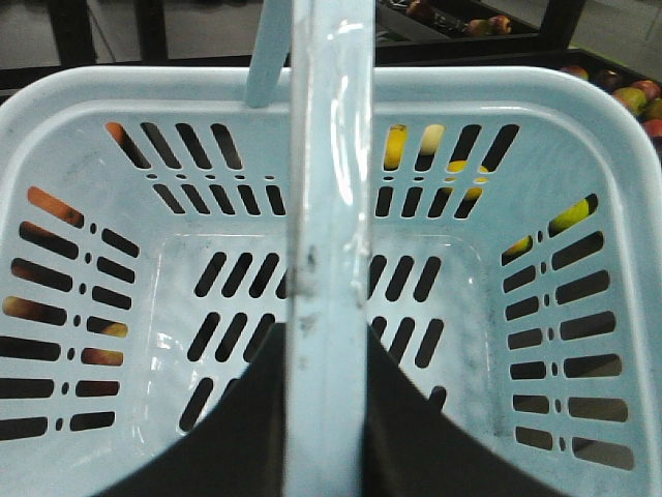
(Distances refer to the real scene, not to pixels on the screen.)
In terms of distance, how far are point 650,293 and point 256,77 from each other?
165mm

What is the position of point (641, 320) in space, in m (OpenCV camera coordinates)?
(0.118, 0.034, 0.188)

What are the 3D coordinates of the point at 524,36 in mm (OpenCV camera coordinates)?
(597, -551, 1490)

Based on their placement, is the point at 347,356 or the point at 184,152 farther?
the point at 184,152

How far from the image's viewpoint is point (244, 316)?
331 millimetres

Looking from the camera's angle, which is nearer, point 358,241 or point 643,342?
point 358,241

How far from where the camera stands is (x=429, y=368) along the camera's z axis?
31.1cm

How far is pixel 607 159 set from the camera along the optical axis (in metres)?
0.20

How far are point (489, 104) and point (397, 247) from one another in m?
0.14

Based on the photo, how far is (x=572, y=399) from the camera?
237 mm

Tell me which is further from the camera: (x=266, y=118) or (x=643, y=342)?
(x=266, y=118)

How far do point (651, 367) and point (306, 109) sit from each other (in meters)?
0.17

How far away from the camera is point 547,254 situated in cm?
25.5

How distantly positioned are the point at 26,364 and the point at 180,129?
12.6cm

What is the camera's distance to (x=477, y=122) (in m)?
0.22

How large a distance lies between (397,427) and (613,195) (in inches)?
6.77

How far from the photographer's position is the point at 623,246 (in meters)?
0.20

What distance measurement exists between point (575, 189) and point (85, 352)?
0.26 meters

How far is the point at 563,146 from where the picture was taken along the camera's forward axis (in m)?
0.22

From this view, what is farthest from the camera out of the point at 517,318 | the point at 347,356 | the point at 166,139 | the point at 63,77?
the point at 517,318

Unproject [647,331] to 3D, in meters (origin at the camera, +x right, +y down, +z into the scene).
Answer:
(0.119, 0.038, 0.186)

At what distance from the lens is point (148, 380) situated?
31.4 cm

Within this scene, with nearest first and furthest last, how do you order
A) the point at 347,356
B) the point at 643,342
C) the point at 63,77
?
1. the point at 347,356
2. the point at 643,342
3. the point at 63,77
